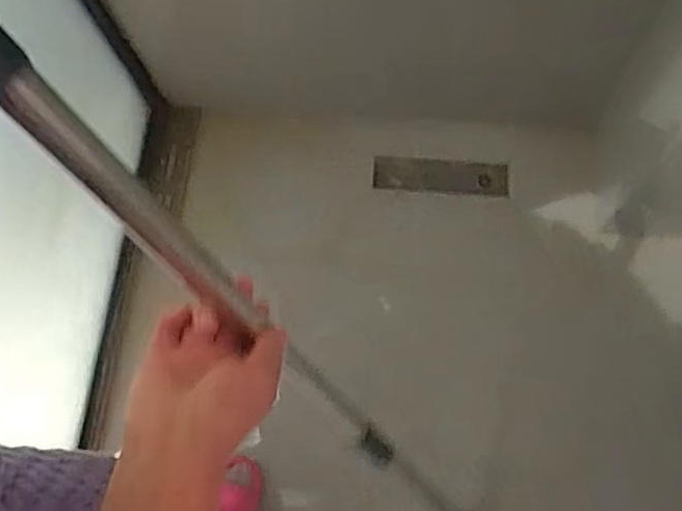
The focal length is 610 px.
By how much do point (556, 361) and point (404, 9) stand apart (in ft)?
2.729

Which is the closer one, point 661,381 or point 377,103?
point 661,381

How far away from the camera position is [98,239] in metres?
1.266

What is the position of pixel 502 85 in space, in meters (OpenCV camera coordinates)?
(0.360, -0.379, 1.350)

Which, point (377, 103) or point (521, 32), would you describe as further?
point (377, 103)

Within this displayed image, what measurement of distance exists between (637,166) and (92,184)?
1.220 m

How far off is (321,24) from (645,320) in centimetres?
93.0

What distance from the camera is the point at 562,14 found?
3.946 feet

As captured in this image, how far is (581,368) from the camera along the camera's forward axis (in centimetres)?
133.1

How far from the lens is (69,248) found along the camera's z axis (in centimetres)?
107.9

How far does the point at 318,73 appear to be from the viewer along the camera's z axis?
55.30 inches

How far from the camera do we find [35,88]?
0.823ft

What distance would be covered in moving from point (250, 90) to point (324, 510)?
0.917 meters

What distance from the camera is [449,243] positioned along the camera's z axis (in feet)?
4.467

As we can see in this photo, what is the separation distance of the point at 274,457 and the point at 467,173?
2.442 feet

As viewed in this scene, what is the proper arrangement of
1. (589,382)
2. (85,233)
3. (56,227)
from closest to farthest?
(56,227) → (85,233) → (589,382)

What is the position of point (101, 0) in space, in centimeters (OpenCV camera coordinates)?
(-44.5, -47.5, 116.4)

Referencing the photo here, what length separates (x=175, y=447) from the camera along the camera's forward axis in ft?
1.112

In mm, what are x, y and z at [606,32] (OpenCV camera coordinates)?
(523, -439, 1184)

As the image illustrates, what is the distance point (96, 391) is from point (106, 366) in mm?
52

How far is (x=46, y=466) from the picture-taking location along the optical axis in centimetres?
69.3

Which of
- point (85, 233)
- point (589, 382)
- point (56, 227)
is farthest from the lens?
point (589, 382)

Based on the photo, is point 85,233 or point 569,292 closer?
point 85,233
